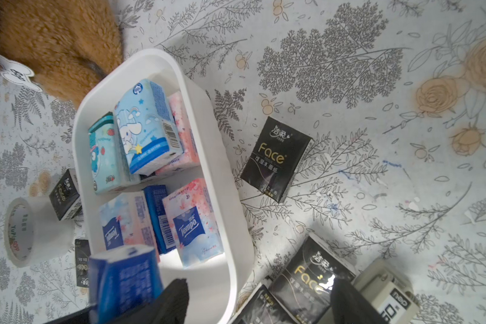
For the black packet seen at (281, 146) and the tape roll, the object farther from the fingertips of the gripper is the tape roll.
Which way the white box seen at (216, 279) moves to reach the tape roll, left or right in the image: left.
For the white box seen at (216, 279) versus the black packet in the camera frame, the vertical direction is down.
